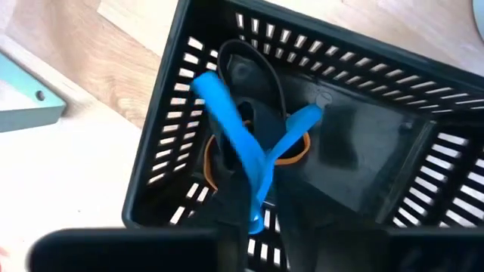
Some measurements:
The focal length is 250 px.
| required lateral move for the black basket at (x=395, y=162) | Right. |
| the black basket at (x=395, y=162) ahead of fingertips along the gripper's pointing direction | 3.4 cm. |
